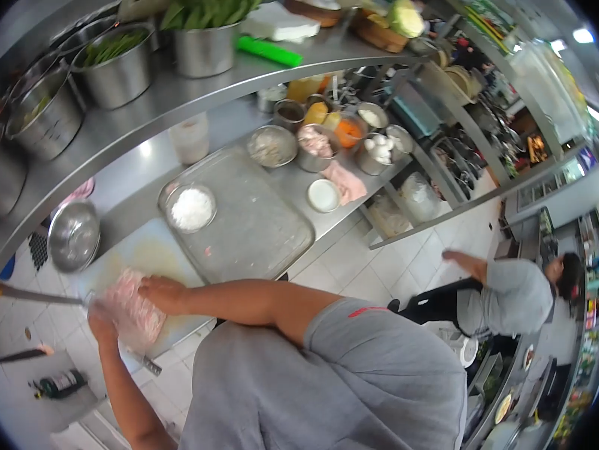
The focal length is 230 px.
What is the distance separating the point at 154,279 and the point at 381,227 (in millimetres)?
1463

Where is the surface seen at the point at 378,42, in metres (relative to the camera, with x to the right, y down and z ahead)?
(0.212, -0.471, 0.432)

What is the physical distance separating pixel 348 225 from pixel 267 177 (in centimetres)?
113.0

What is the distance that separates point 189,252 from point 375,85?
1150 mm

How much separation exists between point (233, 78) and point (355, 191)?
2.002 feet

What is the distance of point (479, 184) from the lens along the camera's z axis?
107.6 centimetres

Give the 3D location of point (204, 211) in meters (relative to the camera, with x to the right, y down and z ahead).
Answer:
(-0.280, -0.041, 0.641)

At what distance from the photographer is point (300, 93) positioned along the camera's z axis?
835mm

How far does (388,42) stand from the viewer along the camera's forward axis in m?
0.427

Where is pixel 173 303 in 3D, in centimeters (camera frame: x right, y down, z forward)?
(-27.6, 17.4, 43.4)

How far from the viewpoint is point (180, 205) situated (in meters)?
0.626

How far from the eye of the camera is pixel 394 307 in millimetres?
1721

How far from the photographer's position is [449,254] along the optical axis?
40.50 inches

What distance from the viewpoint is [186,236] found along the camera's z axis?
0.628 m

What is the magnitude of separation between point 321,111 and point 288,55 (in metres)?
0.468

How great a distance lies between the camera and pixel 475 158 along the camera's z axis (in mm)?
1171

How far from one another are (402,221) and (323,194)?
108.0 cm

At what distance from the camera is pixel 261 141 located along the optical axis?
0.784m
